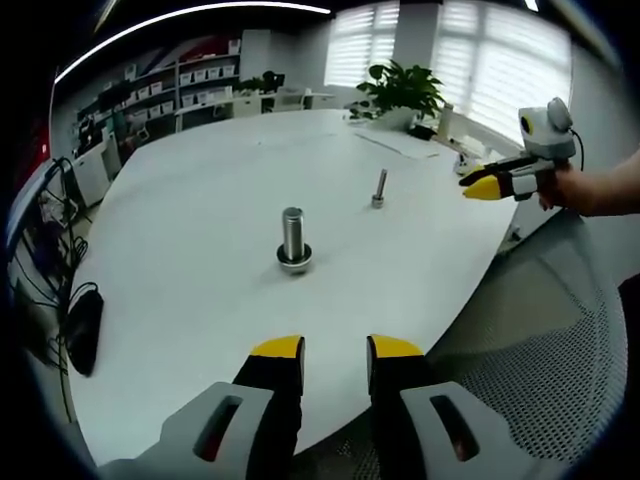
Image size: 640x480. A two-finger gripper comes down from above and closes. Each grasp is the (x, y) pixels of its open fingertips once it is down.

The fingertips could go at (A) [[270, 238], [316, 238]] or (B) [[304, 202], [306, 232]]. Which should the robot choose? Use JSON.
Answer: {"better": "A", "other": "finger_hits_object"}

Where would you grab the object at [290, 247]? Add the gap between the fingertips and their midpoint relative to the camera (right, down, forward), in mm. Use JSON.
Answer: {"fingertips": [[271, 242], [315, 236]], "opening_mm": 43, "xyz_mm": [-36, -4, 201]}

